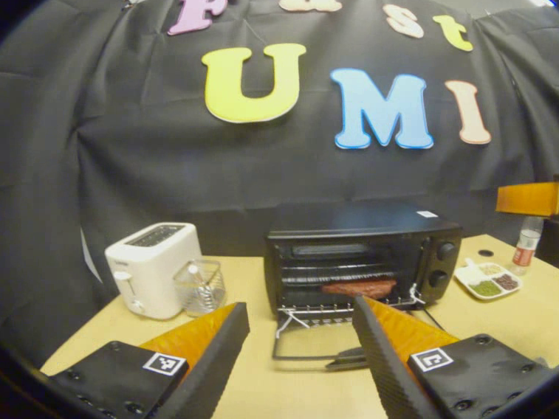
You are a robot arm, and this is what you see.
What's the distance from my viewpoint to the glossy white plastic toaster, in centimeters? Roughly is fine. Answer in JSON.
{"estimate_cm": 38}
